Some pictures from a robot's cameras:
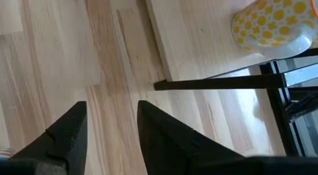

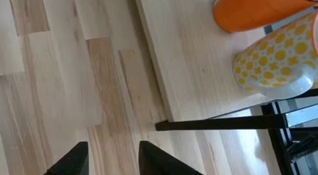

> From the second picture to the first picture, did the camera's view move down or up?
down
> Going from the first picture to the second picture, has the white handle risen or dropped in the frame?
dropped
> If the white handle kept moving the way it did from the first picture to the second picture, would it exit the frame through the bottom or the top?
the bottom
